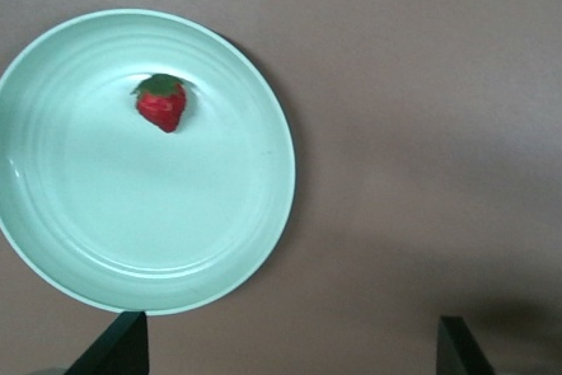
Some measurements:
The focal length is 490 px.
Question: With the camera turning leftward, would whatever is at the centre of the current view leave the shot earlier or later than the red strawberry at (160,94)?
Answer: earlier

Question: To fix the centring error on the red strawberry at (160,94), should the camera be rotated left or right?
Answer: left

